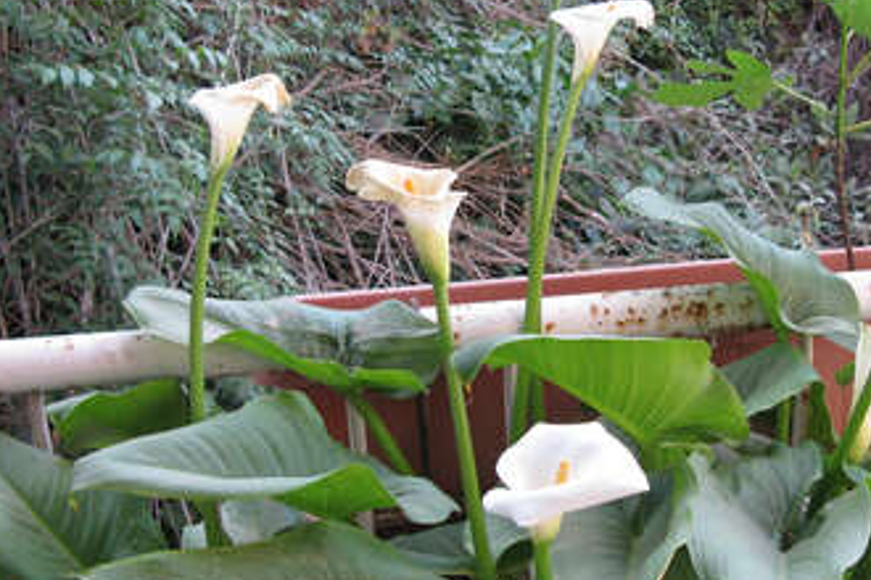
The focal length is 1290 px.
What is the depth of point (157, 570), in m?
0.90
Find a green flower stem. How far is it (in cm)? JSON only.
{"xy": [537, 206], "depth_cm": 106.3}
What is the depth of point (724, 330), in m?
1.23
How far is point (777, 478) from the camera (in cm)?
108.5
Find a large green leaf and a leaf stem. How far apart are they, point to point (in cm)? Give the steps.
Large green leaf: pixel (262, 465), depth ≈ 100.0 cm
Leaf stem: pixel (381, 433), depth ≈ 114.6 cm
Difference in the image plane ≈ 7.0 cm
Depth difference = 114.6 − 100.0 = 14.6 cm
Total distance = √(difference in the image plane² + depth difference²) = √(7.0² + 14.6²) = 16.2 cm
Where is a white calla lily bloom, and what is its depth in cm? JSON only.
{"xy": [563, 475], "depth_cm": 89.0}
